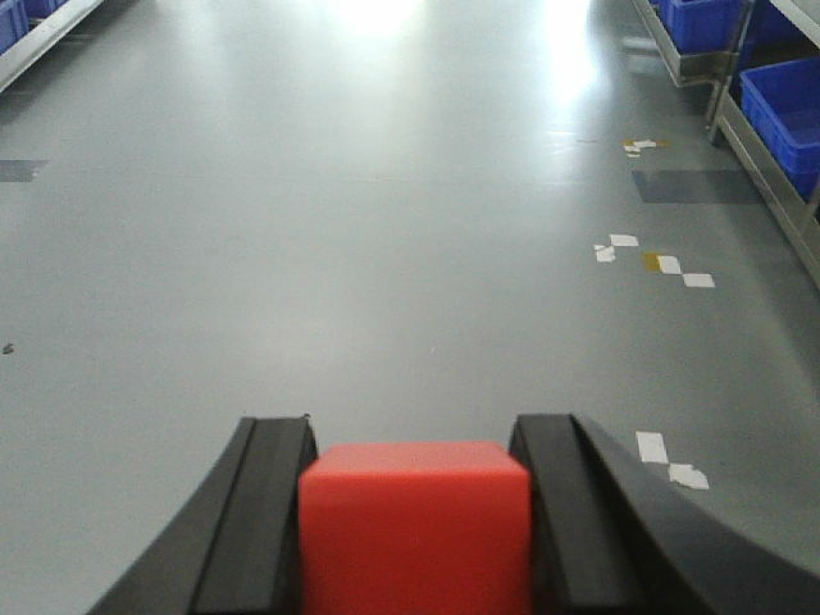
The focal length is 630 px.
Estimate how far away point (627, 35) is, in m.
2.732
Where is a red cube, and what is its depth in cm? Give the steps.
Location: (417, 528)
Opposite edges: (300, 528), (531, 528)
Size in the image = 531 - 300 = 231 px
Physical size ≈ 3.5 cm
Depth = focal length * physical size / size in the image = 630 * 3.5 / 231 = 9.5 cm
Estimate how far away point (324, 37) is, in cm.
282.8
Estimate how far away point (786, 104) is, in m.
1.790
